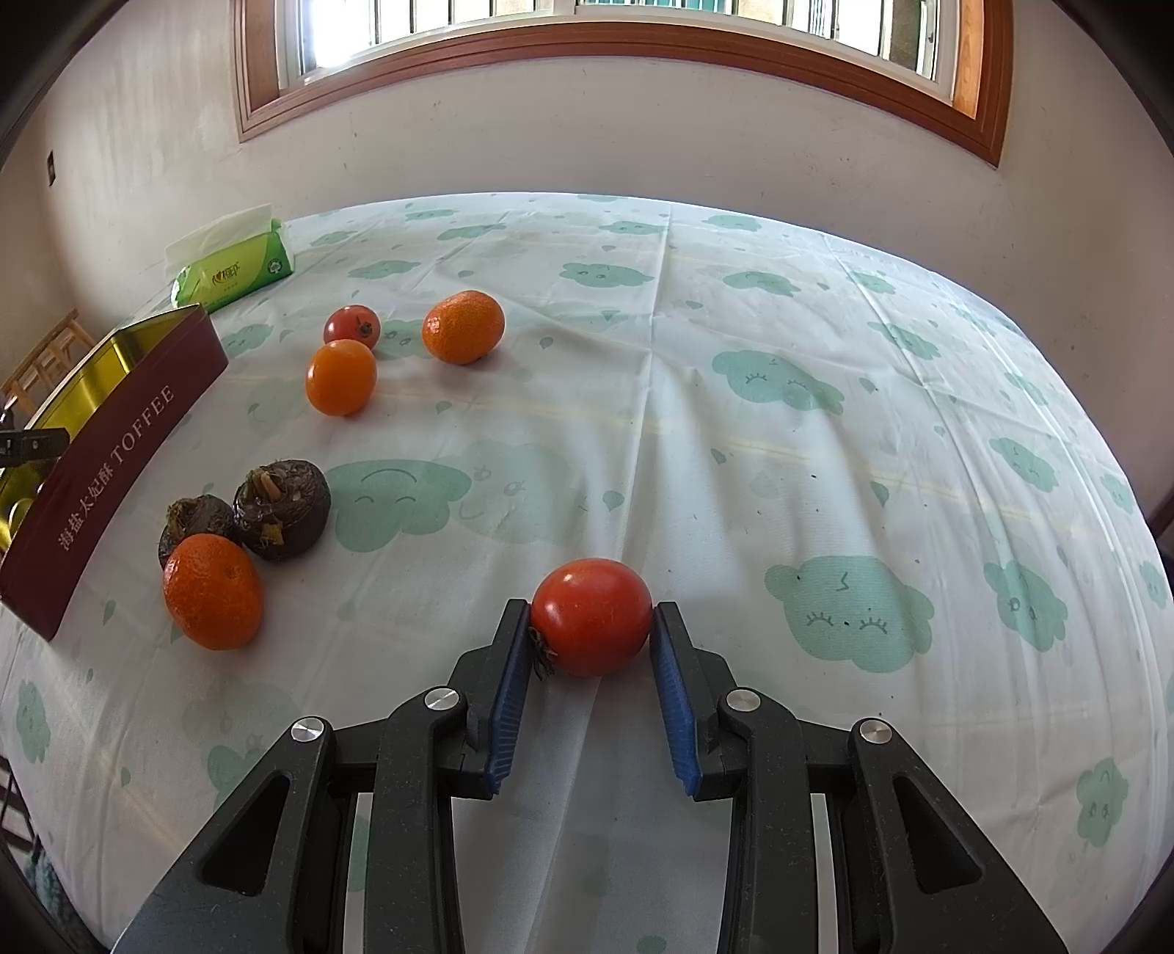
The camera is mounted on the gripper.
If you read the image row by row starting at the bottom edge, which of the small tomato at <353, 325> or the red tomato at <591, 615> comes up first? The red tomato.
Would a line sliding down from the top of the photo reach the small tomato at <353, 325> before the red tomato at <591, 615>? Yes.
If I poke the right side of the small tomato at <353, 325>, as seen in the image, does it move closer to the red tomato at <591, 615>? No.
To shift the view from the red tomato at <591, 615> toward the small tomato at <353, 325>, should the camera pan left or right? Left.
